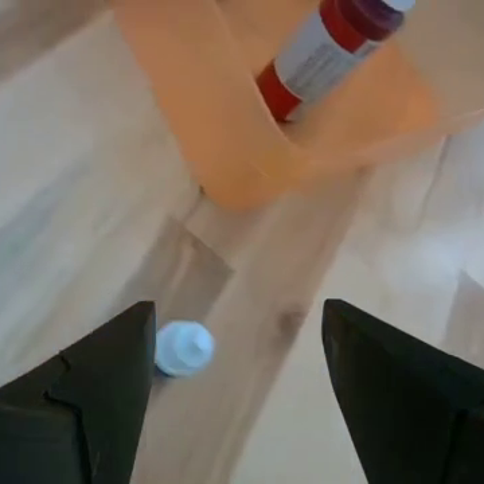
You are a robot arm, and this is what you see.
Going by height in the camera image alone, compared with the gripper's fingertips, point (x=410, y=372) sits lower.
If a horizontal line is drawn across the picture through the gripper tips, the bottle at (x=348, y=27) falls above it.
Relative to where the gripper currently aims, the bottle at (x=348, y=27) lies 5.5 centimetres to the right and 8.2 centimetres up.
